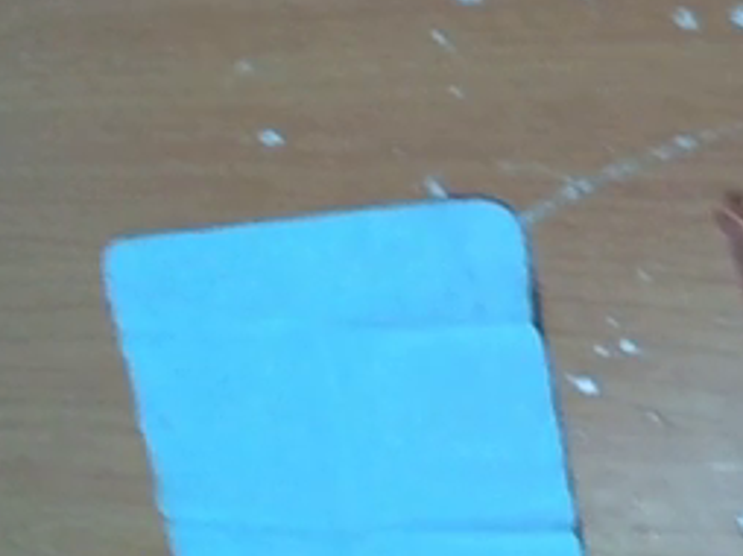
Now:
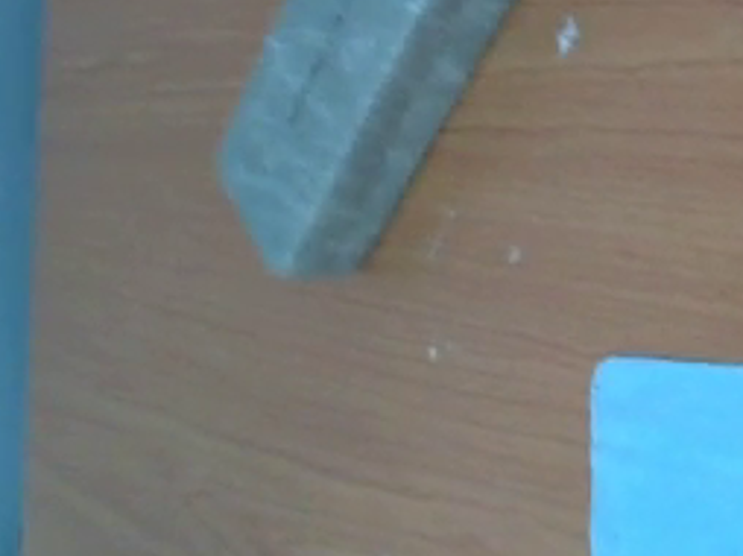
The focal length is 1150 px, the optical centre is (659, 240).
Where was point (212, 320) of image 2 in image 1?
out of view
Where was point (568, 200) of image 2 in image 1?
[29, 79]
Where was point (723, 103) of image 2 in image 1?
out of view
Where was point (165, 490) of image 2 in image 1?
out of view
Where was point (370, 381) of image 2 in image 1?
out of view
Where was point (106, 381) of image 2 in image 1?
out of view
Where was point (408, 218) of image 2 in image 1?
out of view
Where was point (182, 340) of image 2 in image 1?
out of view
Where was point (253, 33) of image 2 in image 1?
out of view
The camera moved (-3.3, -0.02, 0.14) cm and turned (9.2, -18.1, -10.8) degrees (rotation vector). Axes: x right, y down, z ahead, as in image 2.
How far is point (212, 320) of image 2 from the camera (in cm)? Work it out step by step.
Match in image 1: out of view, so can't triangulate
Depth ≈ 49.6 cm
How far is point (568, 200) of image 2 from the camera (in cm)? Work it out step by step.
Match in image 1: (29, 79)
Lens distortion: too large to triangulate
Depth ≈ 34.8 cm
